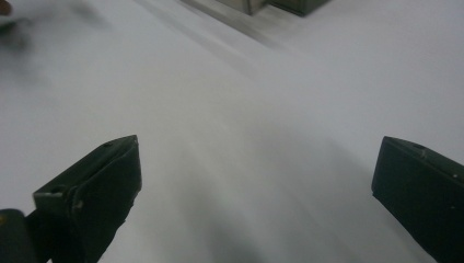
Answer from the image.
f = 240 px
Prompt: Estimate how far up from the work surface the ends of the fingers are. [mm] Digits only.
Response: 39

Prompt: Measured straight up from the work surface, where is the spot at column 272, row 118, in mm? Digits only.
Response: 0

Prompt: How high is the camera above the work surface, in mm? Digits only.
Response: 134

